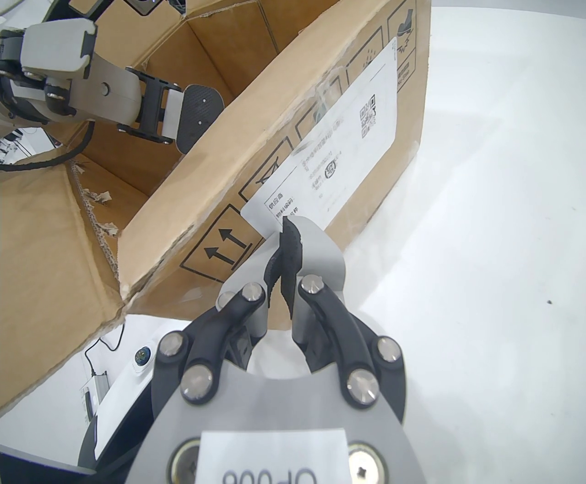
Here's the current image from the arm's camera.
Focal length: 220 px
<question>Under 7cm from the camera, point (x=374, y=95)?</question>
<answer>No.</answer>
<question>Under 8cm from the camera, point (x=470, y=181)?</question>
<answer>No.</answer>
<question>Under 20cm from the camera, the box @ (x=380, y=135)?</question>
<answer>Yes.</answer>
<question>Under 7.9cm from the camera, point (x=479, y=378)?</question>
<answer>No.</answer>
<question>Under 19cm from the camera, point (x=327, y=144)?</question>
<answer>Yes.</answer>
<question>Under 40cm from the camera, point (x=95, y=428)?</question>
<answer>No.</answer>
